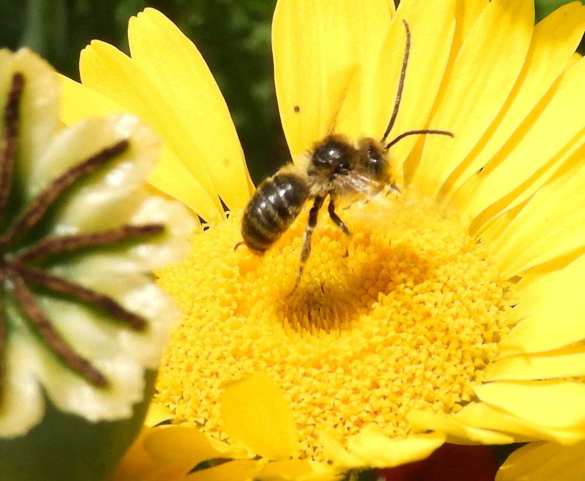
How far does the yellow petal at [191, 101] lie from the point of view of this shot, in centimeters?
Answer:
7.3 centimeters
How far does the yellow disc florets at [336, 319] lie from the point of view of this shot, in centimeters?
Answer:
6.6 centimeters
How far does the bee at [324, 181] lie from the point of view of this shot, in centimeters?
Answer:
6.9 centimeters
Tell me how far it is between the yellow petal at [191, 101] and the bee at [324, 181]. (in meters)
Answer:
0.009 meters
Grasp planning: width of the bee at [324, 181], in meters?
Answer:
0.004 meters
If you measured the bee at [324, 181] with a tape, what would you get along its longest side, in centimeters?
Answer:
1.3 centimeters
